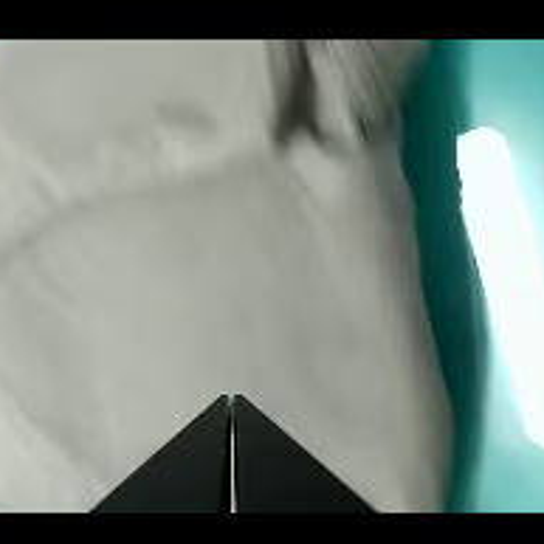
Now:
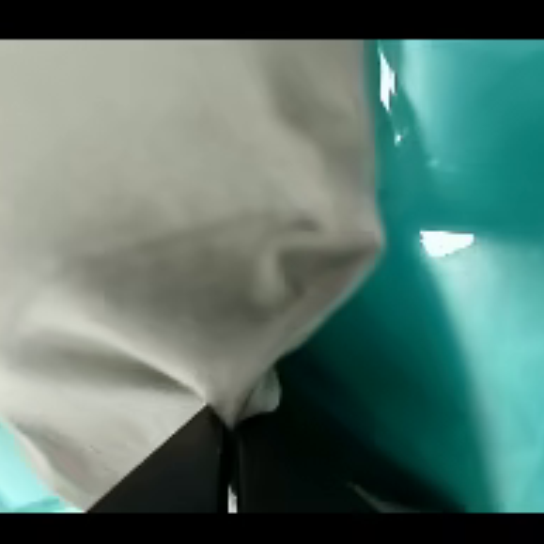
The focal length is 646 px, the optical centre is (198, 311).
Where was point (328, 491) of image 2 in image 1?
on the gripper
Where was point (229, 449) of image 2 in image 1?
on the gripper
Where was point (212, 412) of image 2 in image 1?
on the gripper
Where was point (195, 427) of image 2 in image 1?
on the gripper
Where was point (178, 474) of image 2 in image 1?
on the gripper
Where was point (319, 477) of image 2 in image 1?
on the gripper
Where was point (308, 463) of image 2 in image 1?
on the gripper
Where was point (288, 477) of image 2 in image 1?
on the gripper
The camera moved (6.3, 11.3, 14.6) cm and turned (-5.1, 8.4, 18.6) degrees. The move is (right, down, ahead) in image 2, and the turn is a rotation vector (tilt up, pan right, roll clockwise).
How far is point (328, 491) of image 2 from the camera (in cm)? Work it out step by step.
Match in image 1: it moves with the camera, so can't triangulate
Depth ≈ 11.0 cm
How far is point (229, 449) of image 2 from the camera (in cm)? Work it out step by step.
Match in image 1: it moves with the camera, so can't triangulate
Depth ≈ 14.3 cm
